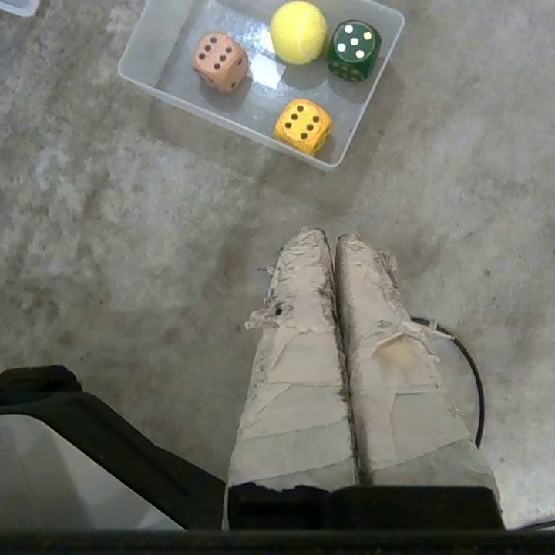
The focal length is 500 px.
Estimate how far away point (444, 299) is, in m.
0.586
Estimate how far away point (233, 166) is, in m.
0.605
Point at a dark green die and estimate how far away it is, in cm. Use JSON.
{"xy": [353, 47], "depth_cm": 54.0}
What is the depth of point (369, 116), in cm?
59.1
